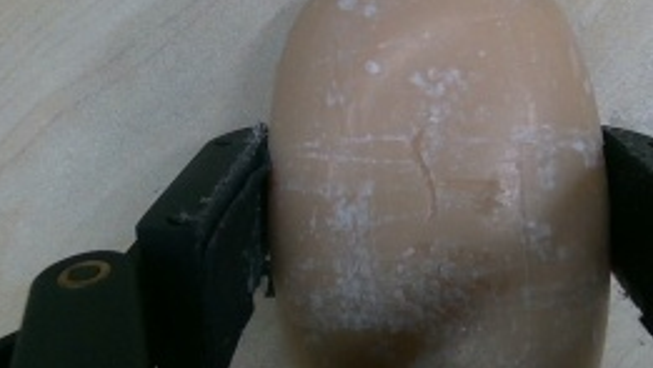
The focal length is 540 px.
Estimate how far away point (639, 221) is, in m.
0.083
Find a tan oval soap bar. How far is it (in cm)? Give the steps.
Location: (439, 184)
Opposite edges: (271, 191), (604, 191)
Apparent size = 604 − 271 = 333 px
Actual size ≈ 5.1 cm
Distance from the camera = focal length × actual size / apparent size = 540 × 5.1 / 333 = 8.3 cm
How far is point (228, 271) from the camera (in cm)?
7.5
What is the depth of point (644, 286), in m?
0.082
